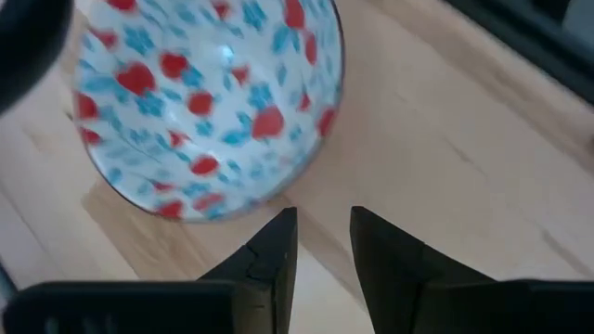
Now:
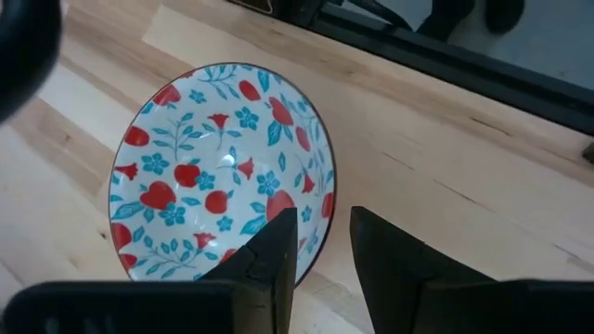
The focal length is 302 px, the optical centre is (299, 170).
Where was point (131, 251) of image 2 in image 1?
[94, 128]
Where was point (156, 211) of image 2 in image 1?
[131, 95]
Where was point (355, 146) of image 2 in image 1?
[363, 77]
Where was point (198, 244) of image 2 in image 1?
[170, 141]
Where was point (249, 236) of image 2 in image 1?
[228, 146]
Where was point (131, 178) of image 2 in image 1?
[107, 48]
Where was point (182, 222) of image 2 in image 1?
[158, 114]
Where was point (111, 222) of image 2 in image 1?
[76, 90]
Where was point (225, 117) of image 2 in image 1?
[229, 6]
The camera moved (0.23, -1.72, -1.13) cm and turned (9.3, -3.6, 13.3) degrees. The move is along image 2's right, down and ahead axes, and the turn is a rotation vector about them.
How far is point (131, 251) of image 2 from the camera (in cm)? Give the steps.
In image 1: (94, 128)
Lens distortion: small
Corrected for the turn = (94, 128) rotated by (-9.3, 3.6, -13.3) degrees = (122, 222)
Parallax in y = 222 - 251 = -29 px
Pixels from centre = 222 - 170 = 52 px
Depth = (focal length * move down - pixels from centre * move ahead) / parallax = (302 * (-1.72) - 52 * (-1.13)) / (-29) = (-519.44 - (-58.76)) / (-29) = -460.68 / (-29) = 15.9 cm
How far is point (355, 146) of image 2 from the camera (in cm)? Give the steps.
In image 1: (363, 77)
Lens distortion: small
Corrected for the turn = (363, 77) rotated by (-9.3, 3.6, -13.3) degrees = (363, 113)
Parallax in y = 113 - 146 = -33 px
Pixels from centre = 113 - 170 = -57 px
Depth = (focal length * move down - pixels from centre * move ahead) / parallax = (302 * (-1.72) - (-57) * (-1.13)) / (-33) = (-519.44 - 64.41) / (-33) = -583.85 / (-33) = 17.7 cm
